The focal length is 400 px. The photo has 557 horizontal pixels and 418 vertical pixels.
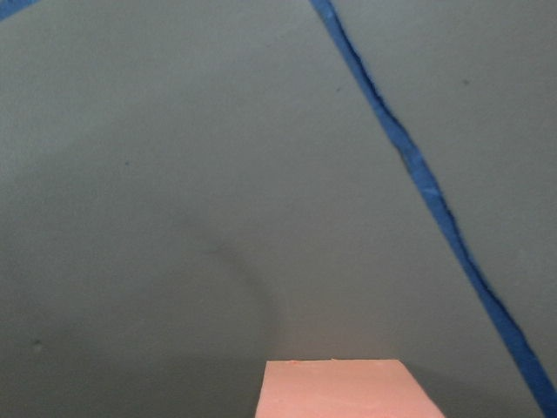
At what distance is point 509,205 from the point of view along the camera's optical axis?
0.185m

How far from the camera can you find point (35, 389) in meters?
0.190

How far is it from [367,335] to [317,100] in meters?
0.112

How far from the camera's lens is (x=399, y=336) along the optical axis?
0.602ft

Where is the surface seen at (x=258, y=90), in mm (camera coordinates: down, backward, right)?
(-58, -195, -10)

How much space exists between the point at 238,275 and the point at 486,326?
114 mm

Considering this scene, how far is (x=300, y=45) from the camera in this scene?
0.196 meters

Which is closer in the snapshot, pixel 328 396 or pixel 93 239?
pixel 328 396

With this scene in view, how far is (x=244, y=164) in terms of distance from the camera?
0.193 m

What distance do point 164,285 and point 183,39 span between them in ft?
0.392

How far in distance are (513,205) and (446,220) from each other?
0.031 metres

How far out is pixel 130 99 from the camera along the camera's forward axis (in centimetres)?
19.7

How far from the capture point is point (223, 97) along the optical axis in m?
0.195

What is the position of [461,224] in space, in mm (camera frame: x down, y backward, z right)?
(6, -186, 84)

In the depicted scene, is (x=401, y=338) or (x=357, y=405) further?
(x=401, y=338)

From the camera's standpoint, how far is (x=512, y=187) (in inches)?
7.32

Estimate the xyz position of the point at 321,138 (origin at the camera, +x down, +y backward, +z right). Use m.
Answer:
(-0.034, -0.192, 0.020)

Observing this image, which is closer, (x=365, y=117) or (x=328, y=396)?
(x=328, y=396)

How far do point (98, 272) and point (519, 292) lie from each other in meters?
0.194

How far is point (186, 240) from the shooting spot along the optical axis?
0.191 m

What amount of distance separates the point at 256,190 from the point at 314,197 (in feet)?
0.091
